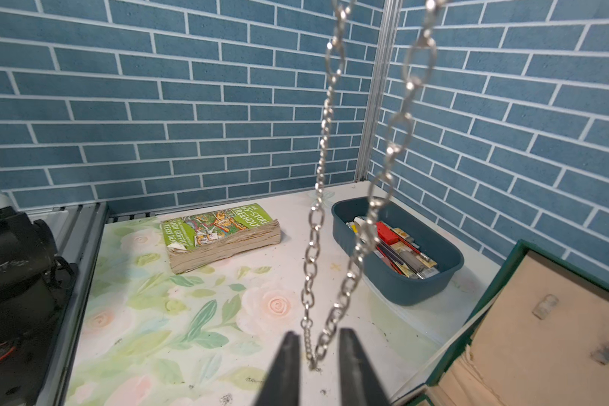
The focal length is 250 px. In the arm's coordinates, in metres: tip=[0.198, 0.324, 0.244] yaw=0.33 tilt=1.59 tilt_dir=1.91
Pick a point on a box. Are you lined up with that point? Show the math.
Box: at (566, 345)
Spot straight below the gripper: below the image
Offset right in the image ≈ 0.219 m
Offset up in the image ≈ 0.077 m
Image right, in the arm's axes = (cos(yaw), sin(yaw)) = (cos(0.33), sin(0.33)) = (0.946, 0.324)
Image up, in the arm's axes = (-sin(yaw), cos(yaw)) = (-0.324, 0.946)
Move = offset right × image right + offset up × image up = 0.219 × (0.946, 0.324) + 0.077 × (-0.324, 0.946) = (0.182, 0.144) m
New position = tip + move = (0.198, 0.324) + (0.182, 0.144) = (0.380, 0.468) m
Length of the move = √(0.182² + 0.144²) = 0.232 m
Lined up (within 0.02 m)? 0.232 ≥ 0.02, so no
